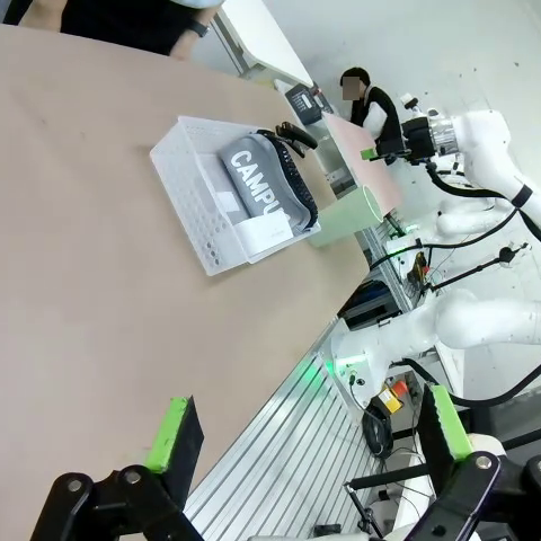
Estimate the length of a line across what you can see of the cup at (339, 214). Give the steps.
Real span: about 7.4 cm
Edge pixels: (335, 202), (348, 235)
Apparent span = sqrt((348 - 335)^2 + (235 - 202)^2) = 35 px
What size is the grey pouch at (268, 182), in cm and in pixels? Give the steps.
Real span: about 18.6 cm
Edge pixels: (246, 137), (294, 234)
Apparent span = sqrt((294 - 246)^2 + (234 - 137)^2) = 108 px
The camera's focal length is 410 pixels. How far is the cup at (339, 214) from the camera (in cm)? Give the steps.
Depth = focal length * real span / apparent span = 410 * 7.4 / 35 = 86.7 cm
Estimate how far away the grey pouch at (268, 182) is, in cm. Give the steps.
Depth = focal length * real span / apparent span = 410 * 18.6 / 108 = 70.6 cm
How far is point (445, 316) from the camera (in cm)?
85.7
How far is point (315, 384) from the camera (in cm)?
93.1
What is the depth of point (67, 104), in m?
0.429
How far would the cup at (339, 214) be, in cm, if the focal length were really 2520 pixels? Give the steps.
Depth = focal length * real span / apparent span = 2520 * 7.4 / 35 = 532.8 cm
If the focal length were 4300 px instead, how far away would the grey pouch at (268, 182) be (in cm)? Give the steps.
Depth = focal length * real span / apparent span = 4300 * 18.6 / 108 = 740.6 cm
